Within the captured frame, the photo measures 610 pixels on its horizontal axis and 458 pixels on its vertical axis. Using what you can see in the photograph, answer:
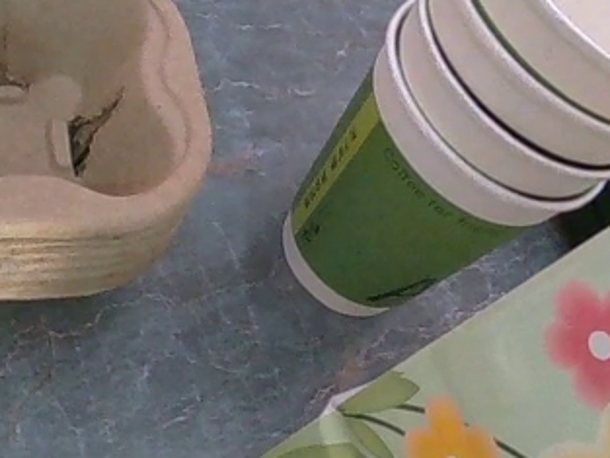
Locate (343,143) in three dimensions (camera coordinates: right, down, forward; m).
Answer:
(0.014, -0.030, 0.267)

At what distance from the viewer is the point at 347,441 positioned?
21.4cm

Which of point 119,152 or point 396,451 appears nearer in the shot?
point 396,451

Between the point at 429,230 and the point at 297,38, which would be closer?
the point at 429,230

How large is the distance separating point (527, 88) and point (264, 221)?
0.488ft

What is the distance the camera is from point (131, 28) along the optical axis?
0.241 meters

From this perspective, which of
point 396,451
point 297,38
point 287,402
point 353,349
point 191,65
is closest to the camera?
point 396,451

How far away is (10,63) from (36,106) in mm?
15

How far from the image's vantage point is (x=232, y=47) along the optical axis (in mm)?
364

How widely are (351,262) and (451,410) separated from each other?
10.9 cm

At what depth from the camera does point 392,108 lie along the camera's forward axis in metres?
0.233

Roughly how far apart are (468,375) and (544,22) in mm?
88

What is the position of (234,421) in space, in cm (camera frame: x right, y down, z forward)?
(-2.4, 6.8, 27.0)

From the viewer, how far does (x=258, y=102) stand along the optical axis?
0.354m

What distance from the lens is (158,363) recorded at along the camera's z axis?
10.55 inches

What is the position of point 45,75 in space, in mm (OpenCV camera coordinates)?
(-85, -51, 253)

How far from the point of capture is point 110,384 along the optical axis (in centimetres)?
25.7

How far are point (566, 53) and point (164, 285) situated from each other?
0.164 m

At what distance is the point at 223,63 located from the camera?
1.168ft

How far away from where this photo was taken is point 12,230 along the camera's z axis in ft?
0.610

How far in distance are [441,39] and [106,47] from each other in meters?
0.107

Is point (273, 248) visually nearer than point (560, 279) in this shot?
No

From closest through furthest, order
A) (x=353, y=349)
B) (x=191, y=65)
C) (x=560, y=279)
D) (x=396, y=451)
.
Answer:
(x=560, y=279)
(x=396, y=451)
(x=191, y=65)
(x=353, y=349)
